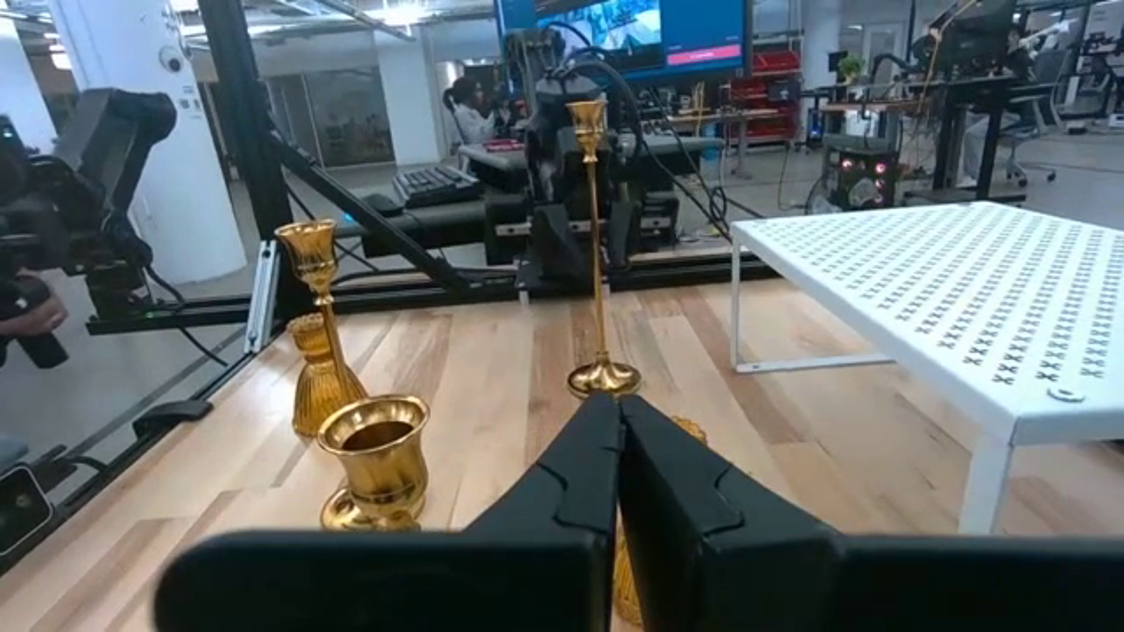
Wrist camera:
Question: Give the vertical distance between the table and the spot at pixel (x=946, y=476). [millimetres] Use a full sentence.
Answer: Measured up from the table, the spot at pixel (x=946, y=476) is at 0 mm.

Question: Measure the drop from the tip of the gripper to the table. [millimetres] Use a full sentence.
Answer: The fingertips are 186 mm off the table.

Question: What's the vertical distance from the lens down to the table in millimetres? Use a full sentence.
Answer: The camera is 245 mm above the table.

